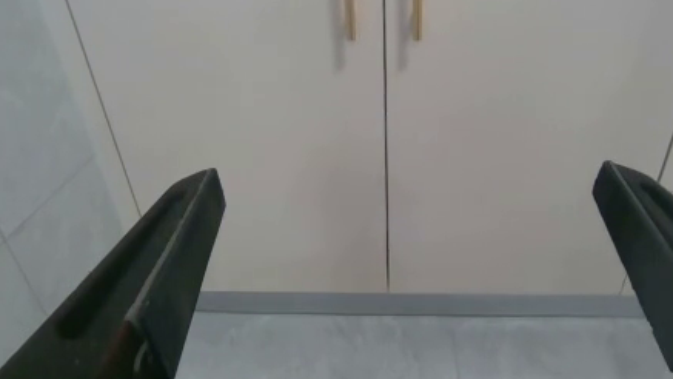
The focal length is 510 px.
Query: which is nearer, the spot at (501,358) or the spot at (208,117)
Result: The spot at (208,117).
Query: What's the depth of the double cabinet doors @ (385,91) in this frame (m)?
Result: ~0.688 m.
Query: Can you tell if the spot at (570,122) is closer to the camera than the spot at (251,268)? Yes or no?
Result: Yes.
Query: Camera-to-spot at (661,36) range (m)?
Result: ~0.610 m.
Query: how far is the spot at (570,122) from the double cabinet doors @ (385,91) in real life
Measure in m.
Result: ~0.265 m.
